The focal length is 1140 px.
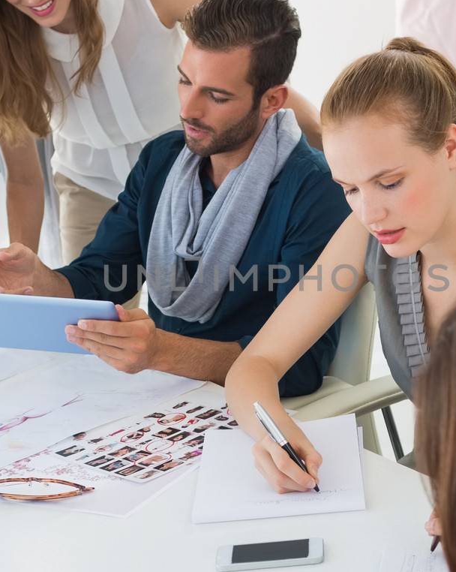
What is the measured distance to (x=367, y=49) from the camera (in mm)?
4216

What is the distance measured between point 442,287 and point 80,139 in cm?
113

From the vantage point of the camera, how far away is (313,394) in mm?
1865

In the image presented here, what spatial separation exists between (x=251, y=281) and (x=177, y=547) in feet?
2.48

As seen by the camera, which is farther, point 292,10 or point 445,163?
point 292,10

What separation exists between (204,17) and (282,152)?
0.26 m

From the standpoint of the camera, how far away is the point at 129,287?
221cm

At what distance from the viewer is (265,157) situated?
1924 millimetres

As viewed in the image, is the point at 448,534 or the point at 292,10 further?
the point at 292,10

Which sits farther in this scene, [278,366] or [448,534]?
[278,366]

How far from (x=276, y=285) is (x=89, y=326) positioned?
0.43 metres

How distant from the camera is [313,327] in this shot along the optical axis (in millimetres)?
1716

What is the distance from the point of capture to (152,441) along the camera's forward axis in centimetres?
155

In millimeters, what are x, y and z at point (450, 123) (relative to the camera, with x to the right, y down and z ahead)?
(302, -221, 1534)

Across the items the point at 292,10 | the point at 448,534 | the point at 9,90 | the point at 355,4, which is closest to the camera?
the point at 448,534

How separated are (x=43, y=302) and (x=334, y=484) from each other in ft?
1.64

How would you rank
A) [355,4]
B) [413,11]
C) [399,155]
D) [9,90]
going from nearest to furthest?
[399,155] < [9,90] < [413,11] < [355,4]

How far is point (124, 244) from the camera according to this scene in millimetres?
2153

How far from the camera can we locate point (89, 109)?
8.00ft

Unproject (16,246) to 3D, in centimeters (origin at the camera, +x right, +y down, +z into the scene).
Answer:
(-36, -7, 195)

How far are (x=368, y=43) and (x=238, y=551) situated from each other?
320 centimetres

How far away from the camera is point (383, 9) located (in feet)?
13.5

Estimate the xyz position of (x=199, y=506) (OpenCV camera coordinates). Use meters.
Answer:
(-0.03, 0.26, 1.34)
